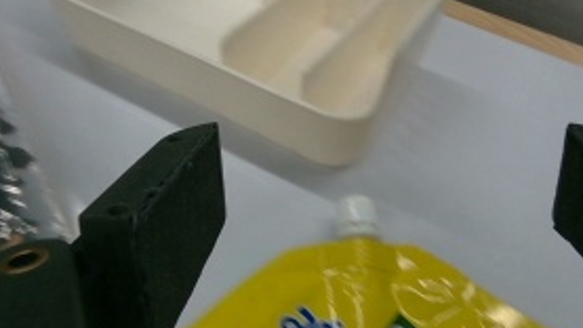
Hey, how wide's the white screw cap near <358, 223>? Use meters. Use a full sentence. The white screw cap near <358, 223> has a width of 0.017 m.
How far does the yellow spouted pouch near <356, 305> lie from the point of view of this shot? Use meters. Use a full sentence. The yellow spouted pouch near <356, 305> is at a depth of 0.194 m.
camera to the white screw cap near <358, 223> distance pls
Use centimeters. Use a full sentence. Seen from the camera, the white screw cap near <358, 223> lies at a depth of 21.3 cm.
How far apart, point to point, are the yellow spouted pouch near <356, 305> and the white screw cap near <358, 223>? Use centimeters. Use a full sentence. The real-world distance between the yellow spouted pouch near <356, 305> and the white screw cap near <358, 223> is approximately 3.6 cm.
